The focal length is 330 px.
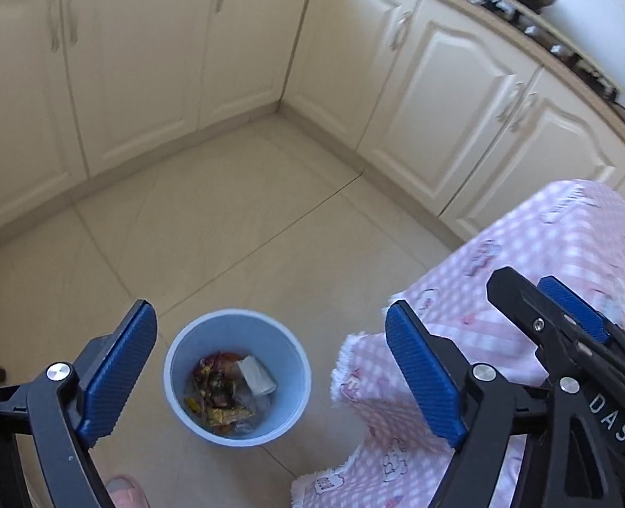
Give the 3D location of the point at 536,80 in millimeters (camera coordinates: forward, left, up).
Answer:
(682, -645, 443)

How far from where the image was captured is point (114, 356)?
2.97 inches

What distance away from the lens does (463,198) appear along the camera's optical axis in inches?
41.83

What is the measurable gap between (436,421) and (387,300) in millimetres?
964

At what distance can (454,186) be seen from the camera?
1.061 metres

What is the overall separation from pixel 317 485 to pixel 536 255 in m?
0.547

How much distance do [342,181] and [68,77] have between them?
0.989 m

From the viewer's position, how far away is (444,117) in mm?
944

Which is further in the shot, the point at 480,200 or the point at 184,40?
the point at 480,200

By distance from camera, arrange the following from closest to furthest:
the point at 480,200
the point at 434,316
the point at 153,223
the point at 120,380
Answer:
the point at 120,380 < the point at 434,316 < the point at 153,223 < the point at 480,200

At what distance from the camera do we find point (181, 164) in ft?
3.475

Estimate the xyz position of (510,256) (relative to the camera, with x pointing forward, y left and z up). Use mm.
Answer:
(345, -234, -9)

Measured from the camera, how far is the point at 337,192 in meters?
1.211

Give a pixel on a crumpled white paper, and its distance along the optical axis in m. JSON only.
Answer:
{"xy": [255, 375], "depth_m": 0.681}

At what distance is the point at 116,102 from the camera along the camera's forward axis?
720mm

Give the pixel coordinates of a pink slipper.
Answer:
(127, 494)

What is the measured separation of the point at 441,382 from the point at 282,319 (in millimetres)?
823

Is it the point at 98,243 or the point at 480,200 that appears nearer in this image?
the point at 98,243

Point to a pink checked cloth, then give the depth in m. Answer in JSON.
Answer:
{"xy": [532, 233], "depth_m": 0.330}

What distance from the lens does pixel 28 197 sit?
67.1cm
